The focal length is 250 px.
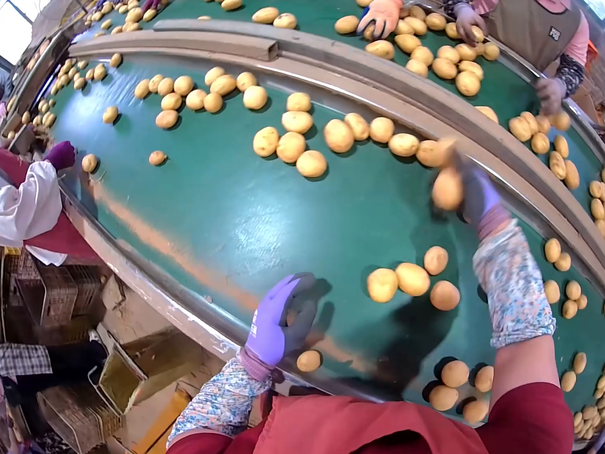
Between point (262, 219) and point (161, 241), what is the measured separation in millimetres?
226

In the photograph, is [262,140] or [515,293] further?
[262,140]

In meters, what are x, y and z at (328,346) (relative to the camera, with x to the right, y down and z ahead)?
(0.045, 0.213, 0.417)

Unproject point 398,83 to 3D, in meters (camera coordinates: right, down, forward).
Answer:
(0.182, -0.279, 0.406)

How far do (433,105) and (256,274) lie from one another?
474mm

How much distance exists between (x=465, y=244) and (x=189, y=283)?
56.2cm

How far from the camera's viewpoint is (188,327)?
1.307 ft

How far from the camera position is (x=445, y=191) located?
0.353m

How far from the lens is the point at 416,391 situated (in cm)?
38.7

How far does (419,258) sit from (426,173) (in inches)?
6.71

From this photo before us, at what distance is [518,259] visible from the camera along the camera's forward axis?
0.790ft

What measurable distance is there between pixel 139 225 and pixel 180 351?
68.4cm

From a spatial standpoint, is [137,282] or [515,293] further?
[137,282]

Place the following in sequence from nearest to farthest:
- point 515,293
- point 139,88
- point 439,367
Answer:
point 515,293 < point 439,367 < point 139,88

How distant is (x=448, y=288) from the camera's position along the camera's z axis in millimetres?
381

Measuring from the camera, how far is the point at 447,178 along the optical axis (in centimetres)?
34.2

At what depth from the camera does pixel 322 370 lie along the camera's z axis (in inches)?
15.95

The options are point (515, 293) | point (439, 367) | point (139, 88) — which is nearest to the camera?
point (515, 293)

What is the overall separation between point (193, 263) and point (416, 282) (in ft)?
1.383

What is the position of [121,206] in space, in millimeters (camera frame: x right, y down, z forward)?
(-445, -56, 506)

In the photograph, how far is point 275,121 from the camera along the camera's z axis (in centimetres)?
50.6

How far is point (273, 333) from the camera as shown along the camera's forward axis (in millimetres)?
313
